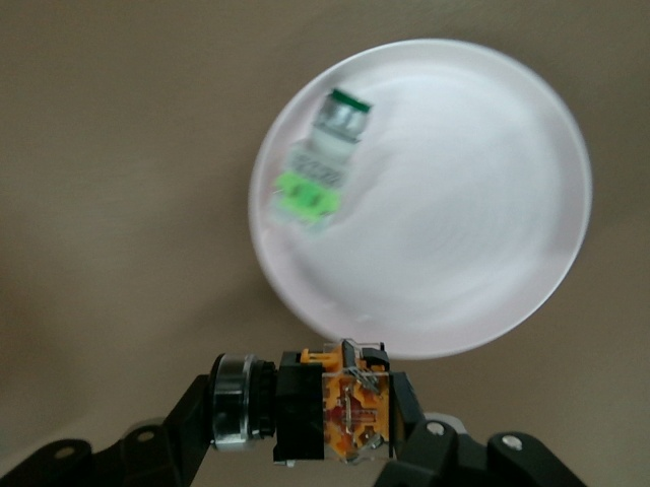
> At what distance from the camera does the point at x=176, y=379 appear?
12.5in.
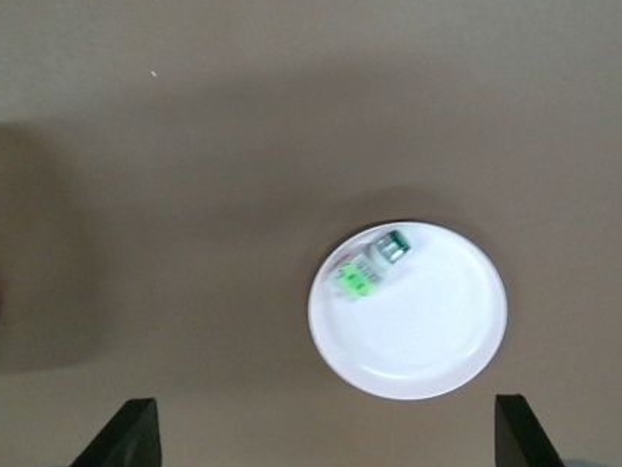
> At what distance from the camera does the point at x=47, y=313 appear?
24.3in.
